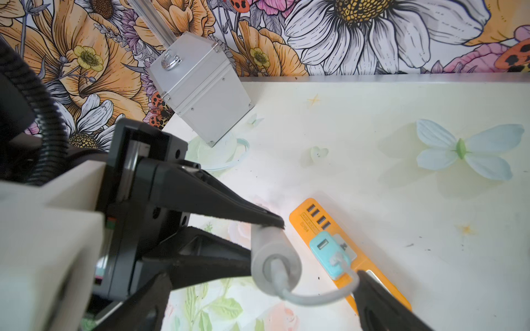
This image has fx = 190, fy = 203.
Question: How much more must the gripper move forward for its fingers to be level with the orange power strip, in mm? Number only.
Answer: 152

Question: Lateral offset, tool tip to the orange power strip, in mm? Number only. Use signs: + is right.
Answer: 71

